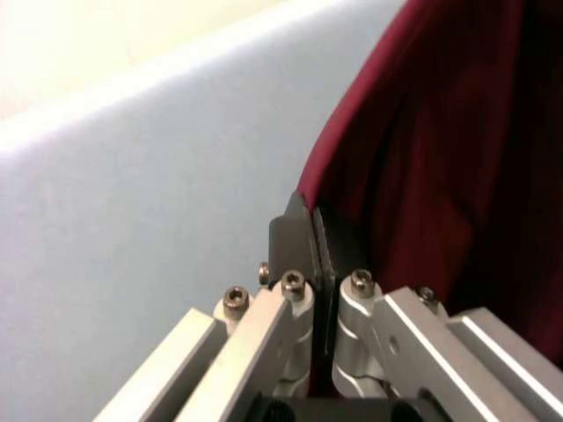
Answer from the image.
What's the spatial distance between the spot at pixel column 54, row 396 and the spot at pixel column 57, row 204 in cm? Tell me briefly.
Looks like 20.9 cm.
what is distance of the spot at pixel column 57, row 204 to the camera
(in cm) Tell me briefly.
Estimated at 36.1 cm.
What's the range from the camera to the spot at pixel column 261, row 178 in cm? Tell me briefly.
Estimated at 41.8 cm.
Along the viewing direction, how far away is the spot at pixel column 191, row 219 in cm? Tell me briefly.
I'd estimate 40.4 cm.
Can you tell me whether the spot at pixel column 354, row 229 or the spot at pixel column 67, row 90 is closer to the camera? Tell me briefly.
It's the spot at pixel column 354, row 229.
How much distance separates the camera from the spot at pixel column 184, row 223 in cm? Tell me briefly.
Looks like 40.3 cm.
